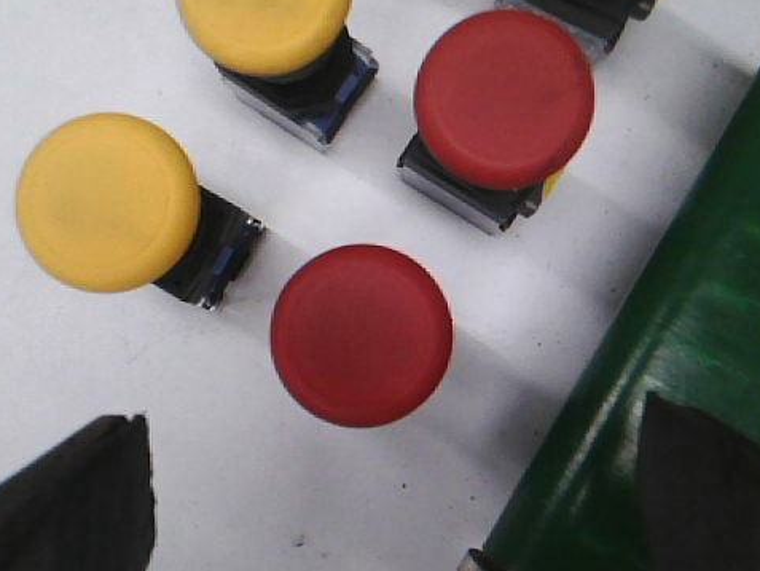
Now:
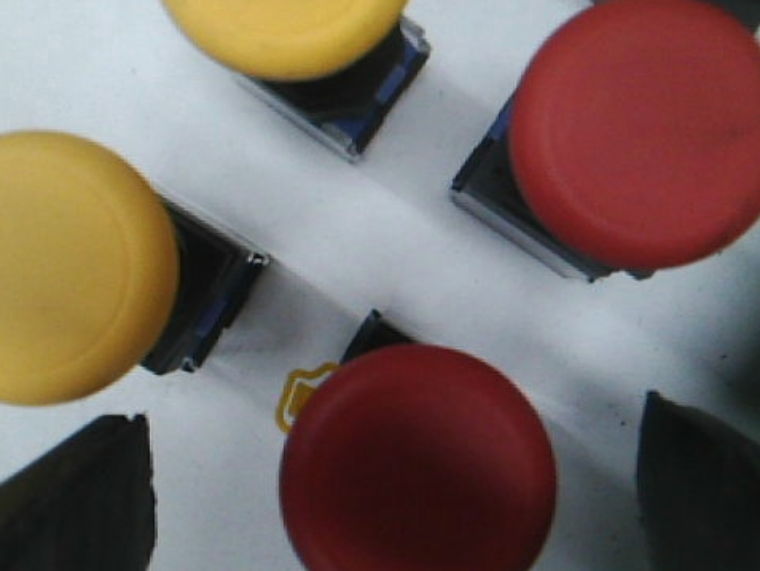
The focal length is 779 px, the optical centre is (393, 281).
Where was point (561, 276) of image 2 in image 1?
[484, 232]
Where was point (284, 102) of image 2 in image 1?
[271, 105]
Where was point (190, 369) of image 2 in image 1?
[207, 307]
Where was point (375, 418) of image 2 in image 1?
[331, 288]
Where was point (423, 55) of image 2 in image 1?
[372, 69]
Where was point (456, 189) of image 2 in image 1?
[400, 165]
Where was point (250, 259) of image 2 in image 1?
[250, 221]
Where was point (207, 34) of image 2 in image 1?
[215, 47]
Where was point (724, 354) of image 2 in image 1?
[614, 288]
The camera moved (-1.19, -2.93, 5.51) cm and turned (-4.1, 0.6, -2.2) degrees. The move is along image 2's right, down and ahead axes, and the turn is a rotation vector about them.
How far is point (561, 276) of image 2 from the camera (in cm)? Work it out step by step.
Same point in image 1: (484, 232)
Lens distortion: small
With the camera's turn undone = (484, 232) rotated by (4.1, -0.6, 2.2) degrees = (479, 179)
Disparity in y = 179 - 276 = -97 px
Pixels from centre = 179 - 281 = -102 px
Depth = (focal length * move down - pixels from centre * move ahead) / disparity = (779 * (-2.93) - (-102) * 5.51) / (-97) = (-2282.47 - (-562.02)) / (-97) = -1720.45 / (-97) = 17.7 cm
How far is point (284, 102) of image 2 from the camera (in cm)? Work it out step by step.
Same point in image 1: (271, 105)
Lens distortion: small
With the camera's turn undone = (271, 105) rotated by (4.1, -0.6, 2.2) degrees = (268, 40)
Disparity in y = 40 - 102 = -62 px
Pixels from centre = 40 - 281 = -241 px
Depth = (focal length * move down - pixels from centre * move ahead) / disparity = (779 * (-2.93) - (-241) * 5.51) / (-62) = (-2282.47 - (-1327.91)) / (-62) = -954.56 / (-62) = 15.4 cm
